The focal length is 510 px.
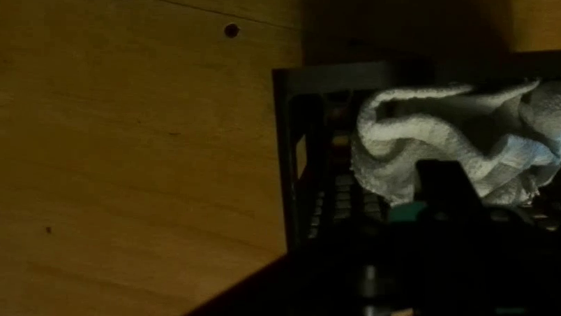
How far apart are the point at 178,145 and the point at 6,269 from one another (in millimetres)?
146

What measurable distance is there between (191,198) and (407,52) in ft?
0.557

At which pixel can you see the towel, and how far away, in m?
[432,137], 0.210 m

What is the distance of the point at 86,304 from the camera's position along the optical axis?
0.373m

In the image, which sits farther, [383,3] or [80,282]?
[80,282]

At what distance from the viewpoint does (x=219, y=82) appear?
0.334 metres

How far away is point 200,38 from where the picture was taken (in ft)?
1.084

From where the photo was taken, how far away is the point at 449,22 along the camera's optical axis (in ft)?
1.004

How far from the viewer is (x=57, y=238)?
367mm

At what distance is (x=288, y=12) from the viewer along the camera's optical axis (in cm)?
32.0

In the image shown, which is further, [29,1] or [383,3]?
[29,1]

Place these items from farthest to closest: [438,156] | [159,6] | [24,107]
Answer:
[24,107], [159,6], [438,156]

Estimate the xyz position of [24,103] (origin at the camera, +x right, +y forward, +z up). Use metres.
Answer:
(-0.164, 0.354, 0.036)

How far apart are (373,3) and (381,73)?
5.07 inches

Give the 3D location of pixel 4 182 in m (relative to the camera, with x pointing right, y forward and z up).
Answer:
(-0.179, 0.365, -0.015)

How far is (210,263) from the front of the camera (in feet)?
1.170

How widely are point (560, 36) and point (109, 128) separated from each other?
0.294m

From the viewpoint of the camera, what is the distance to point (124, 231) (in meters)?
0.360
